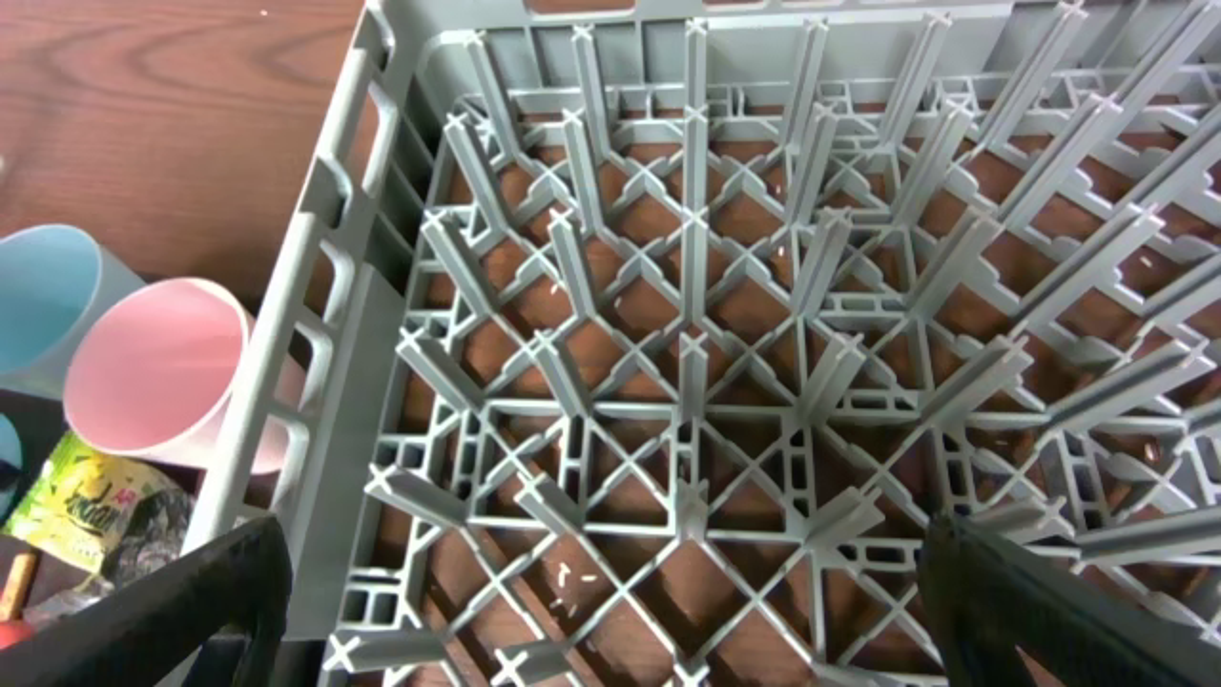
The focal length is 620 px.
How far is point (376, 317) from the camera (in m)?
0.30
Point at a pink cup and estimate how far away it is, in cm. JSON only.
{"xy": [163, 346], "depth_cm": 25.9}
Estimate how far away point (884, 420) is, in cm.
27.2
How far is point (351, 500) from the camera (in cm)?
27.3
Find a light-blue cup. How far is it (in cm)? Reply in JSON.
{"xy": [65, 279], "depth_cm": 29.8}
